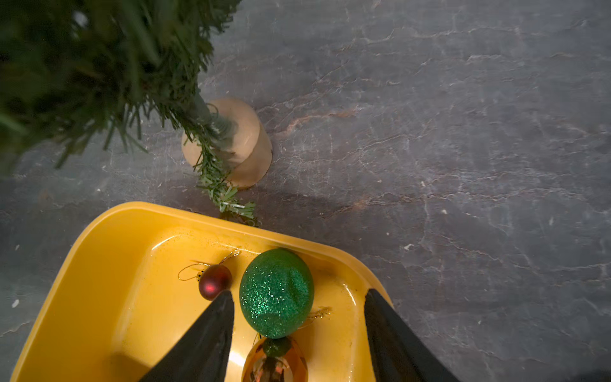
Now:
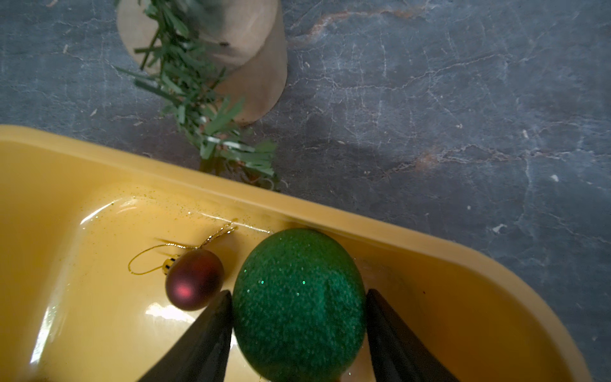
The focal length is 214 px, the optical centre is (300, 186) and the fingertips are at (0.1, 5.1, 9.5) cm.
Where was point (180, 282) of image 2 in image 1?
[207, 283]
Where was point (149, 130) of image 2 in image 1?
[191, 194]
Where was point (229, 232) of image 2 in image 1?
[236, 255]
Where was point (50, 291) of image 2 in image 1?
[131, 295]
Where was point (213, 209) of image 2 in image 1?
[227, 241]
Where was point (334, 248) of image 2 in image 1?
[295, 258]
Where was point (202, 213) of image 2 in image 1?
[220, 243]
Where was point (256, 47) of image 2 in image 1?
[248, 153]
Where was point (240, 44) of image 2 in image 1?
[240, 152]
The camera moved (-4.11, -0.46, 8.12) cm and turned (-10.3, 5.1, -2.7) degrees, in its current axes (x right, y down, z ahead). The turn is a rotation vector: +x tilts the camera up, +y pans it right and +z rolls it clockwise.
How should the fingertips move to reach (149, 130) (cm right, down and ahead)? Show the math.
In image 1: (191, 194)
Lens distortion: small, but non-square pixels can throw off triangulation
Estimated depth ≈ 14.7 cm
Right of the camera ≈ -10.4 cm
Down from the camera ≈ -3.6 cm
Offset = (right, down, depth) - fingertips = (-10.4, -3.6, 14.7) - (0.1, 5.1, 9.5) = (-10.5, -8.7, 5.2) cm
Between the fingers? no
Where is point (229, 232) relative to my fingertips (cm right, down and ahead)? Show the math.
In image 1: (236, 255)
Lens distortion: small, but non-square pixels can throw off triangulation
Estimated depth ≈ 12.8 cm
Right of the camera ≈ -4.3 cm
Down from the camera ≈ 2.6 cm
Offset = (right, down, depth) - fingertips = (-4.3, 2.6, 12.8) - (0.1, 5.1, 9.5) = (-4.4, -2.5, 3.3) cm
Between the fingers? no
